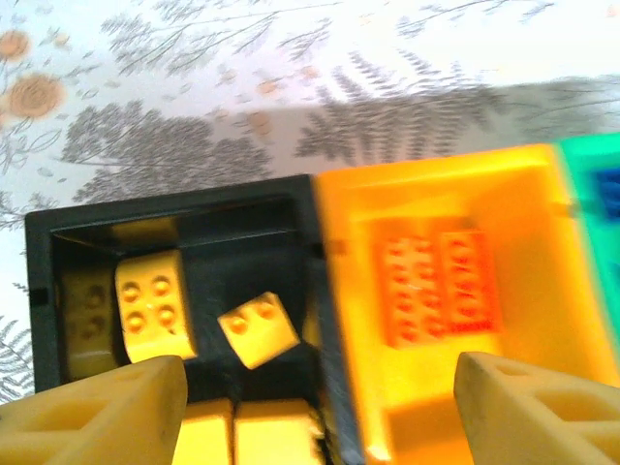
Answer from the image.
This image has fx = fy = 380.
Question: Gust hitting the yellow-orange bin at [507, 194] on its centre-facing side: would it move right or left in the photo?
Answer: right

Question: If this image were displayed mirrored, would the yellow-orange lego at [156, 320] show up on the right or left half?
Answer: right

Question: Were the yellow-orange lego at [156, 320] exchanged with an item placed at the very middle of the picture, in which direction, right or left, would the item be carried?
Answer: left

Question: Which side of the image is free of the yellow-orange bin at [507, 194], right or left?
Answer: left

